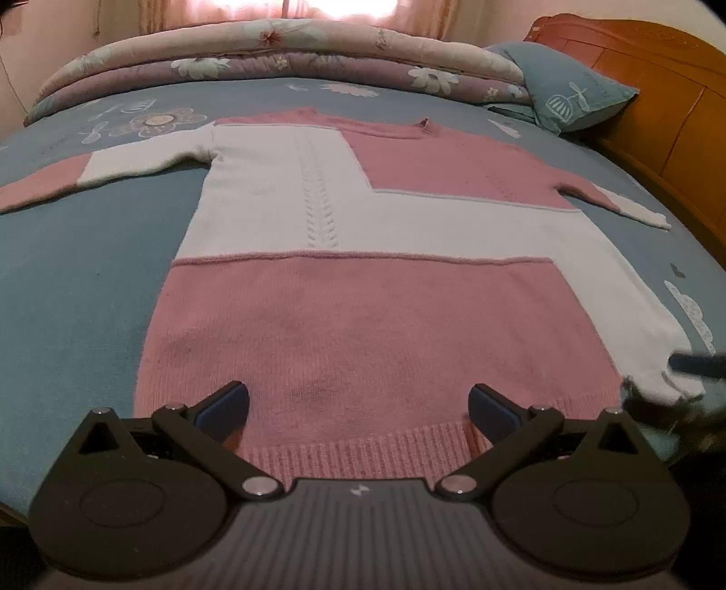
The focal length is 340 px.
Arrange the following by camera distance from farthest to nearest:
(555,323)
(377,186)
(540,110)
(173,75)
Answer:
1. (540,110)
2. (173,75)
3. (377,186)
4. (555,323)

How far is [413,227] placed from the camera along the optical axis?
0.262 meters

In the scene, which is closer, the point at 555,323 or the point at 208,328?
the point at 208,328

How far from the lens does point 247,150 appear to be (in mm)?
318

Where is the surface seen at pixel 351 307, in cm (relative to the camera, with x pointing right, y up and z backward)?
(-0.4, 0.0, -19.0)

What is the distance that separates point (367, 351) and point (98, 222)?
25.0 centimetres

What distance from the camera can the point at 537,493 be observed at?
50 millimetres

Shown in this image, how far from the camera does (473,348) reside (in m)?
0.182

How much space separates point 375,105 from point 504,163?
1.042 feet

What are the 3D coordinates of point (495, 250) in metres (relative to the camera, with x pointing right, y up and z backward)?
(0.112, 0.045, -0.258)

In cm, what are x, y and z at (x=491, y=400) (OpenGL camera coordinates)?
(5.1, -3.6, -11.8)

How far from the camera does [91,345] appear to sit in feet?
0.473

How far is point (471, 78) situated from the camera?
2.846 feet

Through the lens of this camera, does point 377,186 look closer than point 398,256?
No

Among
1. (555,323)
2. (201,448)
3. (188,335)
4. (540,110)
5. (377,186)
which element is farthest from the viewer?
(540,110)

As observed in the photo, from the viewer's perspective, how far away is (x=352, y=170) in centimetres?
32.6

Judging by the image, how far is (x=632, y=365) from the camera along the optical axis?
19.1cm

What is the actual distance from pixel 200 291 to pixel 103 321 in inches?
2.57

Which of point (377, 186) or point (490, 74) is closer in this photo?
point (377, 186)

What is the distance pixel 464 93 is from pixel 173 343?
1.095 meters

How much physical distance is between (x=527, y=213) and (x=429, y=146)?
18.7 centimetres

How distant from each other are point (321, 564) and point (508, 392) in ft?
0.499

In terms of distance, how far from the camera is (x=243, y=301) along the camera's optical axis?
0.593 feet
